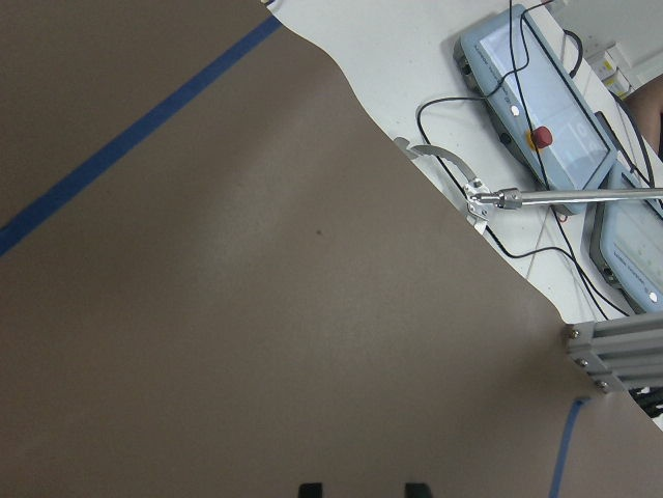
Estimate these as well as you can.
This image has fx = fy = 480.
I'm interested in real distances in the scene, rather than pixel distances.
**Question:** Please estimate how far point (265, 170) lies from point (169, 161). Round it.
**Answer:** 6 cm.

**Question:** For point (288, 141) and point (543, 188), whose distance to the camera is larger?
**Answer:** Point (543, 188).

**Question:** Distance from camera to point (265, 170): does it exceed 70 cm?
**Answer:** No.

**Question:** From where this photo was taken, how far away is point (452, 356)? Round it.
**Answer:** 36 cm.

